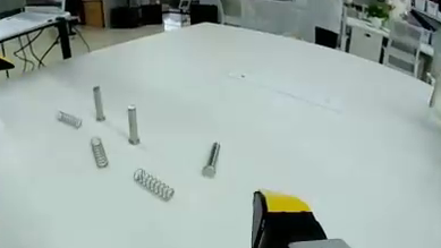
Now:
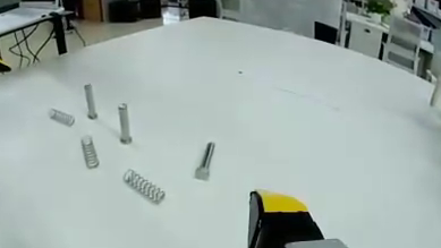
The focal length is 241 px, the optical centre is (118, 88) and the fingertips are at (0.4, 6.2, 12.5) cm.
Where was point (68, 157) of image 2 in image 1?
[76, 158]
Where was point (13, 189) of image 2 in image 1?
[21, 189]
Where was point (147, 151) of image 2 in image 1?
[155, 151]
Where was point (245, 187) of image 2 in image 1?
[249, 186]
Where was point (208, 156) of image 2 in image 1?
[214, 155]
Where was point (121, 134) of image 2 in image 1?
[130, 135]
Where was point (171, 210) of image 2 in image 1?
[179, 208]
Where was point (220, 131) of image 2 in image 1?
[224, 132]
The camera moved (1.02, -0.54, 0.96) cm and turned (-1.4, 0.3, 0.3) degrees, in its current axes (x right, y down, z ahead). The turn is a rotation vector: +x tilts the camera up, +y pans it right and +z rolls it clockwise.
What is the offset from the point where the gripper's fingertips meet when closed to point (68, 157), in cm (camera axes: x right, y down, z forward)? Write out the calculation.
Same point in image 1: (76, 158)
Lens distortion: small
Without the rotation = (76, 158) rotated by (1.4, -0.3, -0.3) degrees = (75, 152)
Shift in x = 75 - 68 = 7 px, too small to triangulate
Estimated depth ≈ 31.0 cm
Right of the camera ≈ -6.7 cm
Down from the camera ≈ 9.3 cm
Offset = (right, down, depth) - fingertips = (-6.7, 9.3, 31.0) - (0.4, 6.2, 12.5) = (-7.1, 3.1, 18.5) cm
Between the fingers? no
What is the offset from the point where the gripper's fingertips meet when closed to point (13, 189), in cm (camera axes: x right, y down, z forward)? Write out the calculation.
Same point in image 1: (21, 189)
Lens distortion: too large to triangulate
Estimated depth ≈ 25.8 cm
Right of the camera ≈ -13.0 cm
Down from the camera ≈ 12.5 cm
Offset = (right, down, depth) - fingertips = (-13.0, 12.5, 25.8) - (0.4, 6.2, 12.5) = (-13.4, 6.3, 13.3) cm
Between the fingers? no
